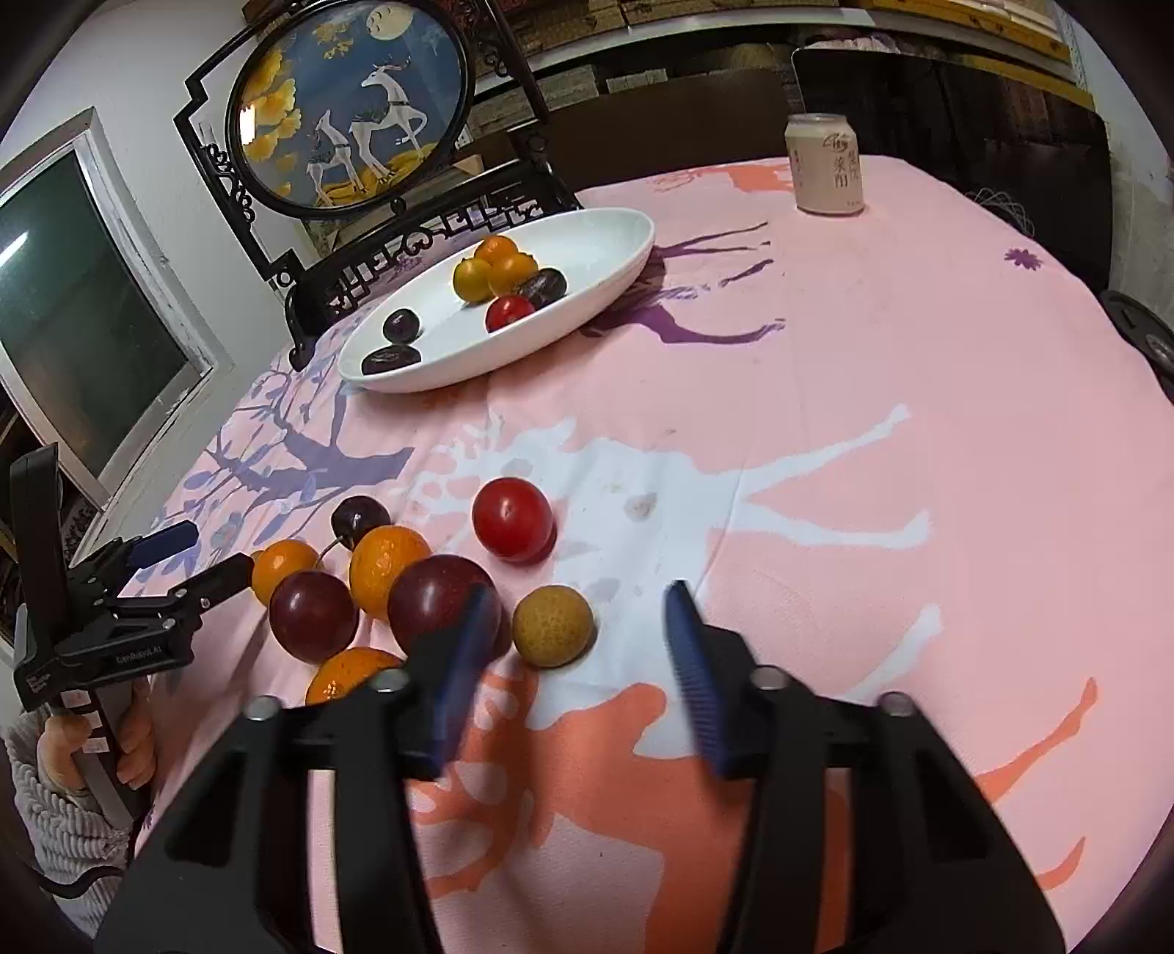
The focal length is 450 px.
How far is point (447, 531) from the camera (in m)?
0.192
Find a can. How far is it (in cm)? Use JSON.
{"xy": [826, 166], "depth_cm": 26.0}
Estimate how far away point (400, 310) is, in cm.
32.8
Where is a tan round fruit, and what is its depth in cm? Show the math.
Location: (552, 626)
Opposite edges: (513, 643), (592, 610)
Apparent size = sqrt((592 - 513)^2 + (643 - 610)^2) = 86 px
Physical size ≈ 2.6 cm
Depth = focal length * physical size / apparent size = 450 * 2.6 / 86 = 13.6 cm
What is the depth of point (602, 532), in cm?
16.4
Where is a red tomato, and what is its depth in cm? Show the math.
Location: (512, 518)
Opposite edges: (487, 550), (543, 494)
Apparent size = sqrt((543 - 487)^2 + (550 - 494)^2) = 79 px
Physical size ≈ 2.9 cm
Depth = focal length * physical size / apparent size = 450 * 2.9 / 79 = 16.5 cm
